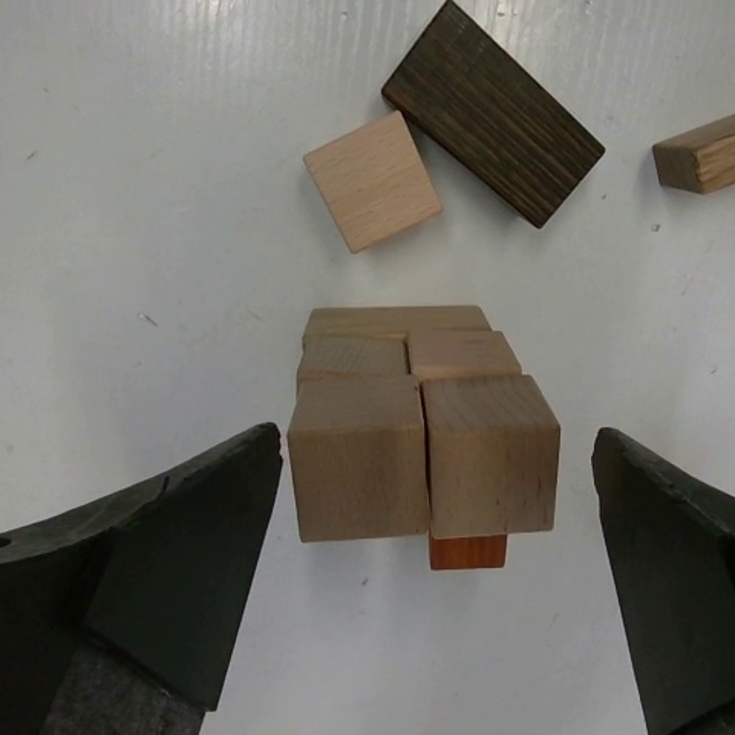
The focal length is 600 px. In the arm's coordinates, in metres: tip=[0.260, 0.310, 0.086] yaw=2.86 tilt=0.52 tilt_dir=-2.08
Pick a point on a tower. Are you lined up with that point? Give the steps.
Tower: pixel (414, 429)
Spot straight below the gripper: (435, 438)
Offset right in the image ≈ -0.005 m
Offset up in the image ≈ 0.010 m
Image right, in the arm's axes = (cos(yaw), sin(yaw)) = (cos(2.86), sin(2.86)) = (-0.961, 0.278)
Image up, in the arm's axes = (-sin(yaw), cos(yaw)) = (-0.278, -0.961)
Move = offset right × image right + offset up × image up = -0.005 × (-0.961, 0.278) + 0.010 × (-0.278, -0.961) = (0.002, -0.011) m
Target = tip + move = (0.260, 0.310) + (0.002, -0.011) = (0.262, 0.299) m
Distance to move = √(0.002² + (-0.011)²) = 0.011 m
Lined up (within 0.02 m)? 0.011 < 0.02, so yes
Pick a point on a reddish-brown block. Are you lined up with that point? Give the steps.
Reddish-brown block: pixel (467, 552)
Spot straight below the gripper: (435, 438)
Offset right in the image ≈ 0.017 m
Offset up in the image ≈ -0.083 m
Image right, in the arm's axes = (cos(yaw), sin(yaw)) = (cos(2.86), sin(2.86)) = (-0.961, 0.278)
Image up, in the arm's axes = (-sin(yaw), cos(yaw)) = (-0.278, -0.961)
Move = offset right × image right + offset up × image up = 0.017 × (-0.961, 0.278) + (-0.083) × (-0.278, -0.961) = (0.007, 0.084) m
Target = tip + move = (0.260, 0.310) + (0.007, 0.084) = (0.267, 0.394) m
Distance to move = √(0.007² + 0.084²) = 0.084 m
Lined up (within 0.02 m)? 0.084 ≥ 0.02, so no
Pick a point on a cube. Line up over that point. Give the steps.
Cube: pixel (371, 179)
Spot straight below the gripper: (435, 438)
Offset right in the image ≈ -0.013 m
Offset up in the image ≈ 0.058 m
Image right, in the arm's axes = (cos(yaw), sin(yaw)) = (cos(2.86), sin(2.86)) = (-0.961, 0.278)
Image up, in the arm's axes = (-sin(yaw), cos(yaw)) = (-0.278, -0.961)
Move = offset right × image right + offset up × image up = -0.013 × (-0.961, 0.278) + 0.058 × (-0.278, -0.961) = (-0.004, -0.059) m
Target = tip + move = (0.260, 0.310) + (-0.004, -0.059) = (0.256, 0.251) m
Distance to move = √((-0.004)² + (-0.059)²) = 0.059 m
Lined up before the move (within 0.02 m)? 0.059 ≥ 0.02, so no
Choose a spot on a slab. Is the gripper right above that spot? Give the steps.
Slab: pixel (493, 111)
Spot straight below the gripper: (435, 438)
Offset right in the image ≈ 0.022 m
Offset up in the image ≈ 0.076 m
Image right, in the arm's axes = (cos(yaw), sin(yaw)) = (cos(2.86), sin(2.86)) = (-0.961, 0.278)
Image up, in the arm's axes = (-sin(yaw), cos(yaw)) = (-0.278, -0.961)
Move = offset right × image right + offset up × image up = 0.022 × (-0.961, 0.278) + 0.076 × (-0.278, -0.961) = (-0.042, -0.067) m
Target = tip + move = (0.260, 0.310) + (-0.042, -0.067) = (0.218, 0.243) m
Distance to move = √((-0.042)² + (-0.067)²) = 0.079 m
Lined up (within 0.02 m)? 0.079 ≥ 0.02, so no
